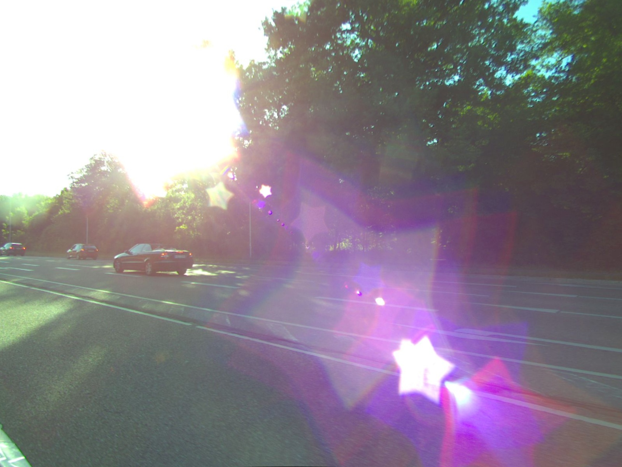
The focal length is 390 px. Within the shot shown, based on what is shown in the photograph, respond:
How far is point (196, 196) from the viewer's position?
112 feet

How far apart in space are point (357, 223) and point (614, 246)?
22.4m

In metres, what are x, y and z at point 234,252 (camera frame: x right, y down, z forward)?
(-7.26, 1.74, 36.52)

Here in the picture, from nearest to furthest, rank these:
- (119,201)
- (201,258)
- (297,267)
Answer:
(201,258) < (297,267) < (119,201)

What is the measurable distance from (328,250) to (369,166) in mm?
22562

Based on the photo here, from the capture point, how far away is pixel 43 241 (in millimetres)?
61102

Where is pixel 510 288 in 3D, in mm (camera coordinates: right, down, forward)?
(6047, 1624, 12130)

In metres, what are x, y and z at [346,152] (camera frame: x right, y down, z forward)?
(1.37, -3.03, 15.05)

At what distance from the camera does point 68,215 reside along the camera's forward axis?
2193 inches

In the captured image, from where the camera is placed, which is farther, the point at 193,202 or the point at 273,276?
the point at 193,202

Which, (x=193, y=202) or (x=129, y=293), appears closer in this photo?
(x=129, y=293)

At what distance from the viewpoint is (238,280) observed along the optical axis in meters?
14.1

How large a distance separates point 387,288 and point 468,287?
101 inches

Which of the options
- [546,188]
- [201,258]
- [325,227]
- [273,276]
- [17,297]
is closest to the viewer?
[17,297]

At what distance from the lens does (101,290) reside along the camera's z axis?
11047mm

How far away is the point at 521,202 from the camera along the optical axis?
20488 millimetres

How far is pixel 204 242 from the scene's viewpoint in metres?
37.9

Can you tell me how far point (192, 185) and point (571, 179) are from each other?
1042 inches

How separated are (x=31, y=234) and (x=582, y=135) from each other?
3302 inches

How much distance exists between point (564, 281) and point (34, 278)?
2018 cm

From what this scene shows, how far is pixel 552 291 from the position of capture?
11.3 meters

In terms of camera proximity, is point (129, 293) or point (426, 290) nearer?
point (129, 293)

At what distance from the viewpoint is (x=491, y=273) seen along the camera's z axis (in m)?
16.7
